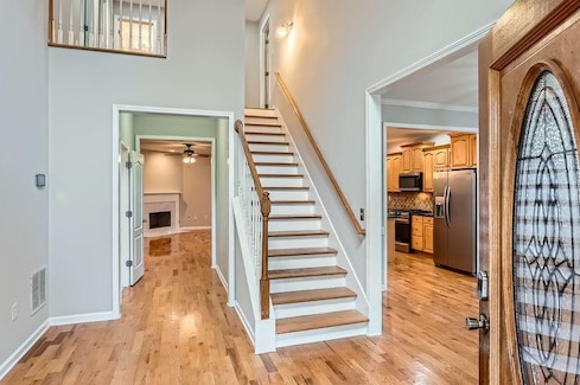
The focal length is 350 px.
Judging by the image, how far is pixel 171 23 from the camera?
12.4 feet

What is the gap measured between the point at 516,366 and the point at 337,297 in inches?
96.3

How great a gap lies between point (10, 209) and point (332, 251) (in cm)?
287

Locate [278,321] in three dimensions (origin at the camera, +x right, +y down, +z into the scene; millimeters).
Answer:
(-108, 1150, 3145)

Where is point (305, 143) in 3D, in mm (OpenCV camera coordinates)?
(214, -685, 4921)

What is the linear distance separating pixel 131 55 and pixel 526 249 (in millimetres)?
3898

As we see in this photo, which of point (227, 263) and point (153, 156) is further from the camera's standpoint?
point (153, 156)

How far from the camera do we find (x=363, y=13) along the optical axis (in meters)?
3.32

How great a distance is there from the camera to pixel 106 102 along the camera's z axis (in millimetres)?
3602

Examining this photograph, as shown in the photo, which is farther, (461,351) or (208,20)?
(208,20)

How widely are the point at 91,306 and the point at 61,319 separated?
0.29 metres

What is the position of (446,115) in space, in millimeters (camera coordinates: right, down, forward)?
(2116, -1046, 4746)

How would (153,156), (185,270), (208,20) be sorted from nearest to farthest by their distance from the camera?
(208,20) → (185,270) → (153,156)

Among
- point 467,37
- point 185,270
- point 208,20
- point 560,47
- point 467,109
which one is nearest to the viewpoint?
point 560,47

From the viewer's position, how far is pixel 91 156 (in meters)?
3.57

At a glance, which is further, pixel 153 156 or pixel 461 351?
pixel 153 156

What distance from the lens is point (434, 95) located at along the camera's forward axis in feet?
13.7

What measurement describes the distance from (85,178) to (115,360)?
180cm

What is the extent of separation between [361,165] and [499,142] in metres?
2.32

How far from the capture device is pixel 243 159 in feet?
12.6

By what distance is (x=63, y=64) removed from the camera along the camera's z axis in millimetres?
3479

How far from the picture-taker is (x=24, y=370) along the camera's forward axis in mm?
2639

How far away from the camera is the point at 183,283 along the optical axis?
5.02 m
